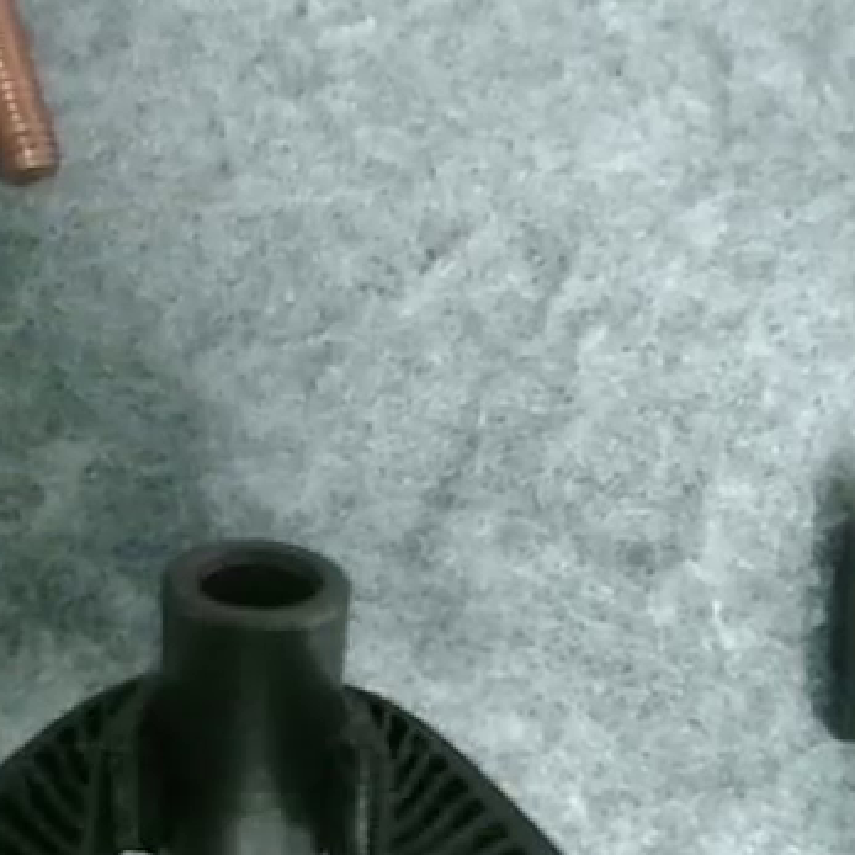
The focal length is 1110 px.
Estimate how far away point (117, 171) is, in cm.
16.1
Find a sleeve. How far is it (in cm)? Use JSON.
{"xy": [250, 649], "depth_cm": 10.0}
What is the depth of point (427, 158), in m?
0.17
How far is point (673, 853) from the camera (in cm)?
15.9
